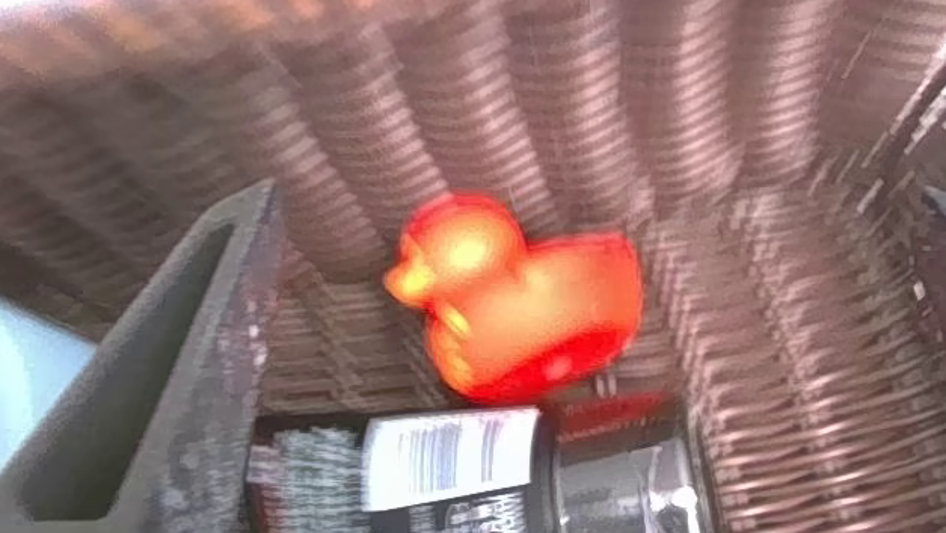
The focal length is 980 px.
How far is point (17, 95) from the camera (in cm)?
18.3
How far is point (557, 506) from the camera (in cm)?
19.7
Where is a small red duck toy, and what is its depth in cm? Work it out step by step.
Location: (533, 305)
Edge pixels: (389, 272), (628, 342)
Size in the image = √((628 - 389)² + (342 - 272)²) = 249 px
Actual size ≈ 6.2 cm
Depth = focal length × actual size / size in the image = 980 × 6.2 / 249 = 24.4 cm
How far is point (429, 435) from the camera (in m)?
0.214
